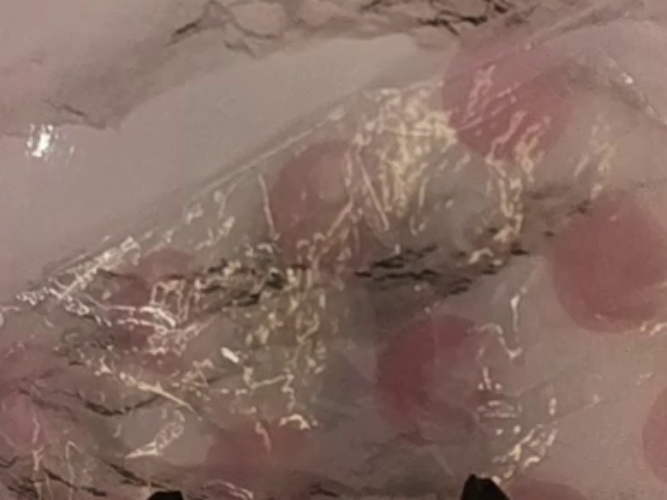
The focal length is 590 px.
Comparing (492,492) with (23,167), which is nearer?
(492,492)

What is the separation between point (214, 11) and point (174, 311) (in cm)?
6.5

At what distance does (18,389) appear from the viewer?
0.402 feet

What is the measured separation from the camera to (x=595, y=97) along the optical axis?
11.0 centimetres

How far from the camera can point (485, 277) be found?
111mm

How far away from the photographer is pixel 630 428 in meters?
0.107

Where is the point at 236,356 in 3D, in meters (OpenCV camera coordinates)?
(-0.019, 0.021, 0.116)

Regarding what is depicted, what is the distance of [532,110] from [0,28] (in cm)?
12.9

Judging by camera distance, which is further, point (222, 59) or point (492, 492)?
point (222, 59)

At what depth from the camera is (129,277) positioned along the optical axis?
4.72 inches

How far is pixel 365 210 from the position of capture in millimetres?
115

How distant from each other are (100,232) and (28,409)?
0.046m

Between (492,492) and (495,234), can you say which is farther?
(495,234)

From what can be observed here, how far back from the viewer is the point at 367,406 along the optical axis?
0.371ft

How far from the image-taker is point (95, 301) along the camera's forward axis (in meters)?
0.121

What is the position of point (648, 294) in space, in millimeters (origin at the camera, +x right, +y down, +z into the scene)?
(63, 10, 107)

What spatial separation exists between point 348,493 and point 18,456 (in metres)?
0.078

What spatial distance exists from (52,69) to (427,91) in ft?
0.283

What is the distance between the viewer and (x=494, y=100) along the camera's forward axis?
11.2 centimetres

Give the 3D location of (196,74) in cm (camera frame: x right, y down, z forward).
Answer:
(-2.9, -3.7, 12.0)
